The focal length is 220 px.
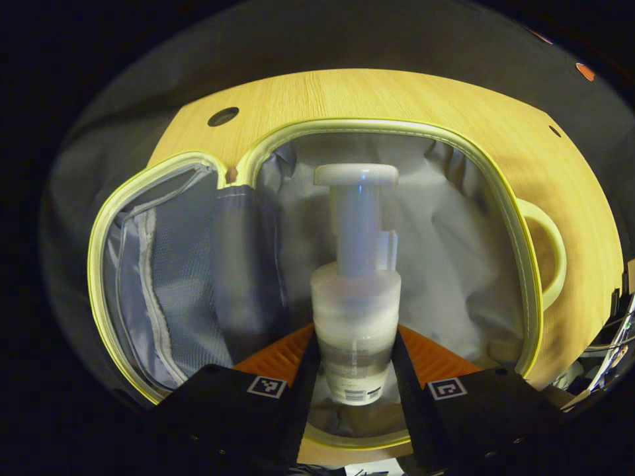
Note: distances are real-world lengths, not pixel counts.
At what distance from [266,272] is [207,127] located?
0.938 ft

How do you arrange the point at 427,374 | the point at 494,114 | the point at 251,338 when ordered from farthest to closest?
the point at 494,114, the point at 251,338, the point at 427,374

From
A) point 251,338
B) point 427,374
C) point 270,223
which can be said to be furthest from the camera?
point 270,223

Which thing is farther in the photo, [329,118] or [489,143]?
[489,143]

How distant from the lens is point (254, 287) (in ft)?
0.402

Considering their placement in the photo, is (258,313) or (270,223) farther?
(270,223)

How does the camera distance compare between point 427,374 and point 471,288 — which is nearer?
point 427,374

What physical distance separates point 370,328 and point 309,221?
0.397 ft

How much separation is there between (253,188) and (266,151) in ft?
0.133

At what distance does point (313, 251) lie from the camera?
0.583 ft

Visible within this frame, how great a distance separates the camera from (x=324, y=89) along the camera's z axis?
26.2cm

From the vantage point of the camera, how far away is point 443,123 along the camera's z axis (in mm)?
225

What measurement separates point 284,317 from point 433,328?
0.122m

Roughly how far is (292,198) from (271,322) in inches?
4.96

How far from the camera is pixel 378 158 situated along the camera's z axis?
17.7cm

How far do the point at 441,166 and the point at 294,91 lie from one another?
27.2 centimetres

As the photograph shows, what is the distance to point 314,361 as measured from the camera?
0.338ft

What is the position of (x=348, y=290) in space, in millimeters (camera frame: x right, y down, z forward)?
(13, 26, 89)

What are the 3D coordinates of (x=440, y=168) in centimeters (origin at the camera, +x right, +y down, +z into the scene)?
(11.1, -7.5, 16.2)

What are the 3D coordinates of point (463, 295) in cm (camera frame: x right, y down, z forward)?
(12.3, 5.7, 14.4)

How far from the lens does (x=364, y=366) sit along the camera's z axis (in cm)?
9.5

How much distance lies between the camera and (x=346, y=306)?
0.287 ft

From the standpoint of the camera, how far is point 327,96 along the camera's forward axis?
0.835 feet
